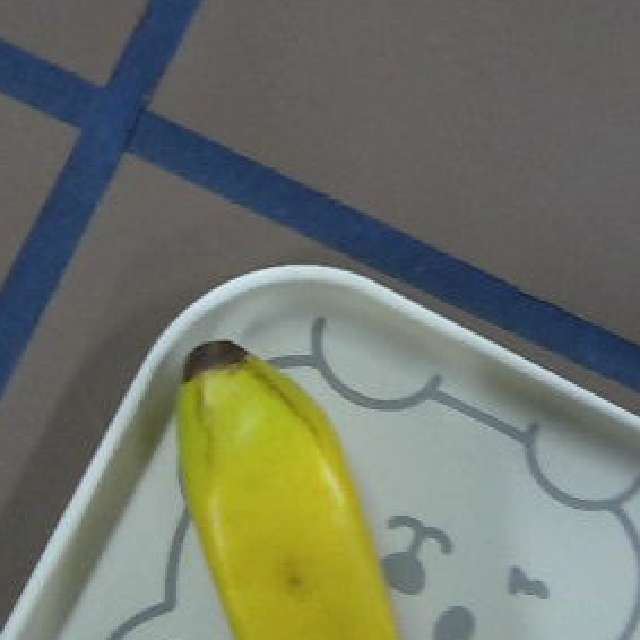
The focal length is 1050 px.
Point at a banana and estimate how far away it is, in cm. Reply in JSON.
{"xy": [281, 523], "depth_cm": 19.2}
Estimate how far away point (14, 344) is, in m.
0.216
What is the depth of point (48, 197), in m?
0.219
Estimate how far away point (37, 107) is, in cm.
21.9
